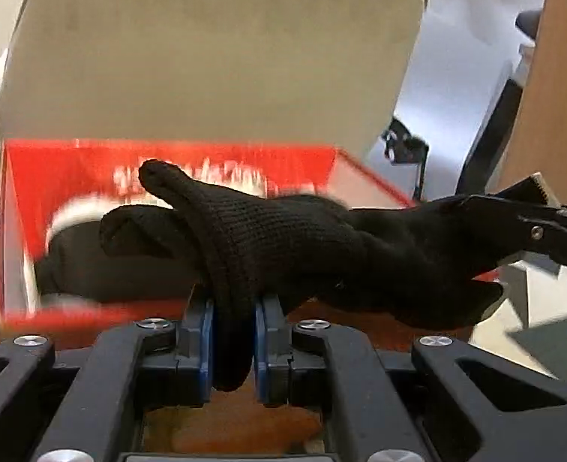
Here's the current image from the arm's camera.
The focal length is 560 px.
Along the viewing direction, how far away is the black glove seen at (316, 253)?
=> 15.5 centimeters
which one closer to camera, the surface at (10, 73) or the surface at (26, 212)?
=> the surface at (26, 212)
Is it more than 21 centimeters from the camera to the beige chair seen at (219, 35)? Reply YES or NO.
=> YES
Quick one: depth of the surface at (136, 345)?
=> 9.7 centimeters
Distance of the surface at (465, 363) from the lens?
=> 9.3 centimeters
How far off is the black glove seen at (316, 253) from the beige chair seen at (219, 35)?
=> 37.7 centimeters
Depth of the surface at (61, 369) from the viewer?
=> 9.1 centimeters
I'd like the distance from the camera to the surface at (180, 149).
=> 45.4 centimeters
